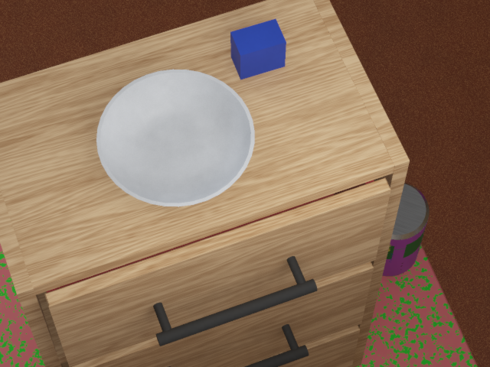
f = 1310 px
What's the camera depth reading for the block located at (258,49)? I need it in feet. -> 3.5
Is the bowl located at (175,138) less than 1.7 feet out from the lens? Write 1 for yes and 0 for no. -> 0
How far is the surface at (398,108) from me, looking through this camera? I need it in feet. -> 7.9
